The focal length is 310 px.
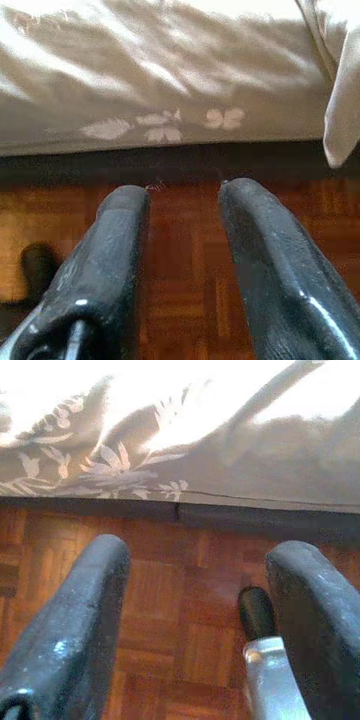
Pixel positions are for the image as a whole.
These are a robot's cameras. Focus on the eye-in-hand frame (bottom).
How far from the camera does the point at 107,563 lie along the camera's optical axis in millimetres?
79

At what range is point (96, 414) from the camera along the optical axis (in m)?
0.26

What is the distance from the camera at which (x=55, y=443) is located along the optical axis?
0.920 feet

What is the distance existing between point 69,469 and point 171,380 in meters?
0.14

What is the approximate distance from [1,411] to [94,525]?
0.47m

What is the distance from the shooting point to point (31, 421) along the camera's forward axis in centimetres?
26.5

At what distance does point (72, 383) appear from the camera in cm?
24.9

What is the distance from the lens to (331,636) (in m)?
0.06

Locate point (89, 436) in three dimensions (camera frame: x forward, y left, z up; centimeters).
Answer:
(27.0, 8.2, 9.4)

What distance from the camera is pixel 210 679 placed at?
2.250 ft

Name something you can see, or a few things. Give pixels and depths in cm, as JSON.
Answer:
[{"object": "parquet floor", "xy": [1, 584], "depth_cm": 74.0}]

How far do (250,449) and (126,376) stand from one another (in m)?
0.12

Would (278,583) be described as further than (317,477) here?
No

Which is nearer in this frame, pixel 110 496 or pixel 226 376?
pixel 226 376

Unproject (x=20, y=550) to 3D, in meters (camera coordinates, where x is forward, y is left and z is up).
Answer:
(0.738, 0.396, -0.025)

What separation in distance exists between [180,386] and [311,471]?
0.14 m

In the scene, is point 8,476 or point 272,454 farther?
point 8,476

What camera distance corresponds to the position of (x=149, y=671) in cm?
70.0
